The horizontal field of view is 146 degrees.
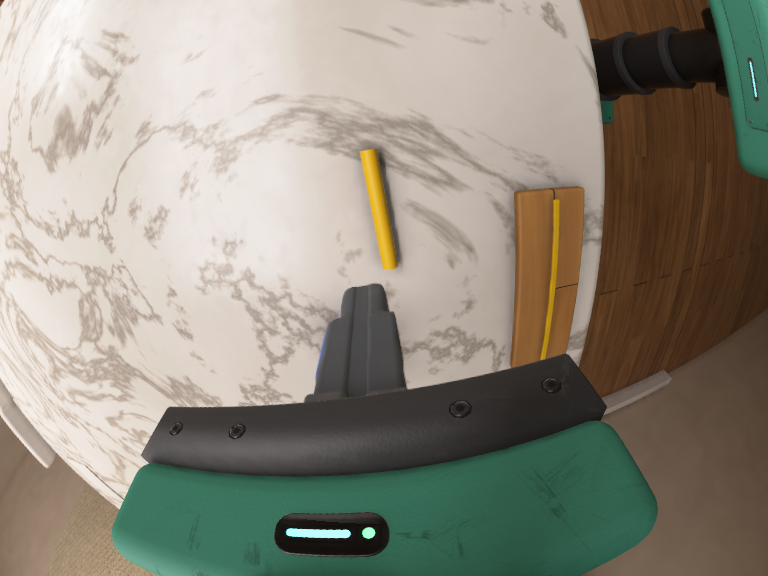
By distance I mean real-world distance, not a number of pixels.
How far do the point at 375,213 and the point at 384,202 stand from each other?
14 mm

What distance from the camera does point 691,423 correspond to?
3.894 ft

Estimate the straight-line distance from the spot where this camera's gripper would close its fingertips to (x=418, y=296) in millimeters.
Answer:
190

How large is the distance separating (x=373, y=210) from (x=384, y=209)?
11 mm

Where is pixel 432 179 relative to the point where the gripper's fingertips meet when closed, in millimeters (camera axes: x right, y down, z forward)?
(56, -114, 127)

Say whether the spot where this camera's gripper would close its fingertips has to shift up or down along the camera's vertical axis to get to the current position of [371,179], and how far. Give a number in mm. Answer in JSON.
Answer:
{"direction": "up", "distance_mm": 107}

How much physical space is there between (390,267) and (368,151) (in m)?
0.116

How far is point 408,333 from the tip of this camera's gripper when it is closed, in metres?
0.215

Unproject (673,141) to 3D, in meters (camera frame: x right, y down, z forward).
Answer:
(1.479, -0.749, 0.887)

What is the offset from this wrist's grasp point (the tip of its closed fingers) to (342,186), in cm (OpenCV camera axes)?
(-3.2, -10.6, 12.7)

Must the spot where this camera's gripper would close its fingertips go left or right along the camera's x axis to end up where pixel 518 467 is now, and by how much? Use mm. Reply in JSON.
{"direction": "right", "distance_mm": 31}

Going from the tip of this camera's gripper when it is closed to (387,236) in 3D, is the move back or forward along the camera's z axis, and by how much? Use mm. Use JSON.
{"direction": "forward", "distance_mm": 136}

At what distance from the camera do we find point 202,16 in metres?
0.181

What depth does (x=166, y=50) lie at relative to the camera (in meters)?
0.192

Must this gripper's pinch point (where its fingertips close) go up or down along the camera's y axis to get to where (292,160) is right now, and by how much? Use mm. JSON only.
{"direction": "up", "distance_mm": 131}

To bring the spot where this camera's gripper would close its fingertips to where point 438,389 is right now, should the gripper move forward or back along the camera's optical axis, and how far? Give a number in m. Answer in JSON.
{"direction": "back", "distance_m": 0.090}

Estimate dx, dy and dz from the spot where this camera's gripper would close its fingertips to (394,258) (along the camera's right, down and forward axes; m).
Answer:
(0.019, -0.037, 0.149)

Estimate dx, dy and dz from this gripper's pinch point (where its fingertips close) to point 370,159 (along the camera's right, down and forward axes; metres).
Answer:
(-0.004, -0.123, 0.102)

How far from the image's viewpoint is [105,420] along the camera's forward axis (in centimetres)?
46.7

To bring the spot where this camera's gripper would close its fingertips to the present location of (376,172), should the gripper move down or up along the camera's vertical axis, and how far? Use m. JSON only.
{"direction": "up", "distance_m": 0.113}
